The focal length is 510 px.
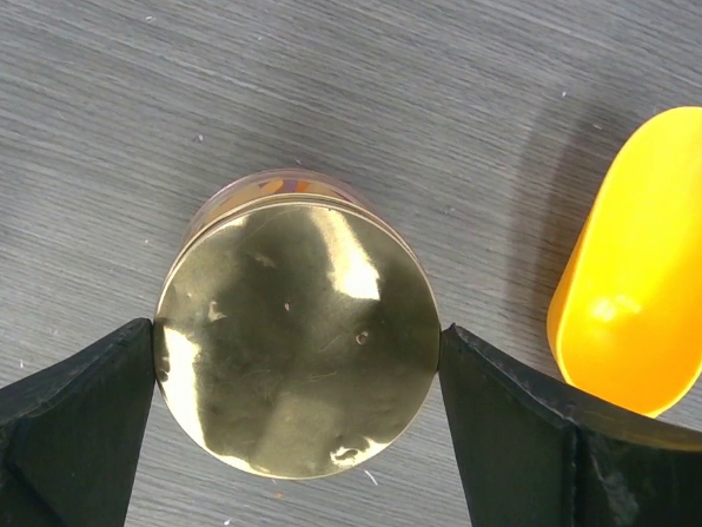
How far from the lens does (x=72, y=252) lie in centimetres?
22.3

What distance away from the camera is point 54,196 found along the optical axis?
0.718 ft

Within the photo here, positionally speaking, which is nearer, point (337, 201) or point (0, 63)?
point (337, 201)

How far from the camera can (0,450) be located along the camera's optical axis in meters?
0.067

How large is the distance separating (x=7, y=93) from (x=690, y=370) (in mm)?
310

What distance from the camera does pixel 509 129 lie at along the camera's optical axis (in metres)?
0.237

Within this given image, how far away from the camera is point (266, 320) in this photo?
139mm

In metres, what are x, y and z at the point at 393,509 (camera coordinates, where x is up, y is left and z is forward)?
(-0.126, -0.022, 0.259)

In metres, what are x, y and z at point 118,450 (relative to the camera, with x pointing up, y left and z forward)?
(-0.043, 0.053, 0.112)

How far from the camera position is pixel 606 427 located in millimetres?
76

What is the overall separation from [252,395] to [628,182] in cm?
15.8

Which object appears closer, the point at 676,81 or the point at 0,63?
the point at 0,63

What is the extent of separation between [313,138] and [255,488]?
0.567 ft

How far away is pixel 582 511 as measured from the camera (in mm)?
74

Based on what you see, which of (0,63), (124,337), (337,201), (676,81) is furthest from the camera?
(676,81)

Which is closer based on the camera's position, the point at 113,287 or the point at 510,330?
the point at 113,287

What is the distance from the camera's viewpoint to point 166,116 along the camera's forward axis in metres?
0.219

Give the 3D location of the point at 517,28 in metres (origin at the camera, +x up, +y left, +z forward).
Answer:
(0.103, -0.072, 0.231)

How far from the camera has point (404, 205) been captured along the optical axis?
0.237 meters

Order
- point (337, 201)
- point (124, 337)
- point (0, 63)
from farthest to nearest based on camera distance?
point (0, 63)
point (337, 201)
point (124, 337)

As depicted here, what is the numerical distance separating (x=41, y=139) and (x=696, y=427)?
13.58 inches

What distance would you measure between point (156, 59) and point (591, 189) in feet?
0.672

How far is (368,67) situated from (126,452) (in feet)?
0.594
